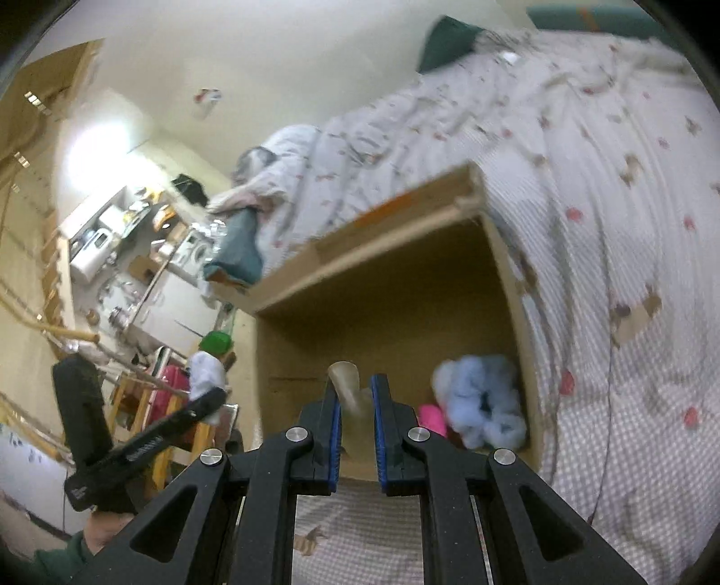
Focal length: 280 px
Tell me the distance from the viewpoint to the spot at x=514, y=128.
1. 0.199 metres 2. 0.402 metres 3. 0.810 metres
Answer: 2.
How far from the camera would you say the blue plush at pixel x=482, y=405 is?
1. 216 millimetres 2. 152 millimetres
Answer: 1.
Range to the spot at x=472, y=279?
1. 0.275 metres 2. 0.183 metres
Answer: 1.
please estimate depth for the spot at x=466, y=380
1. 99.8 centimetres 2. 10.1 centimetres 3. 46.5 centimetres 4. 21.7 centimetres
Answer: 4.
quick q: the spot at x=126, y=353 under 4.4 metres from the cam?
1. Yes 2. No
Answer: 1.
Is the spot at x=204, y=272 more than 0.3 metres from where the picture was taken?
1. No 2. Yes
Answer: 2.
